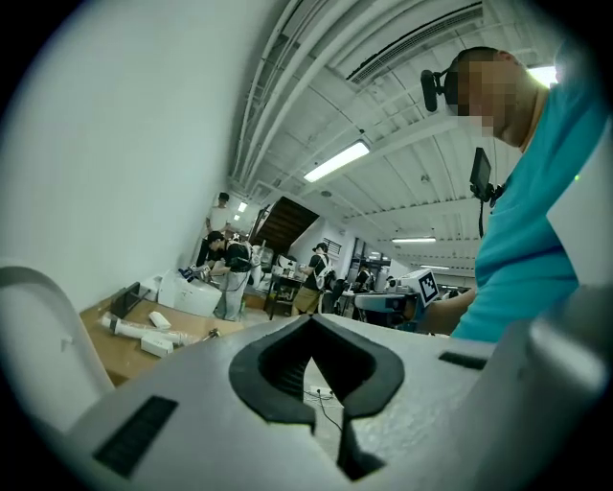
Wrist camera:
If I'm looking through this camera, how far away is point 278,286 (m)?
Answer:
It's about 2.779 meters away.
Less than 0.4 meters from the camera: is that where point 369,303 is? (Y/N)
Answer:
Y
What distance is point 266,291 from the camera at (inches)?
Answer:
Estimated at 129.0 inches.
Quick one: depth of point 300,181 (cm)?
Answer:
Roughly 293.2 centimeters from the viewpoint.
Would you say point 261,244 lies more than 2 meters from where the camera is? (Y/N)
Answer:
Y
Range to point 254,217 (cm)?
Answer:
Close to 399.9 centimeters.
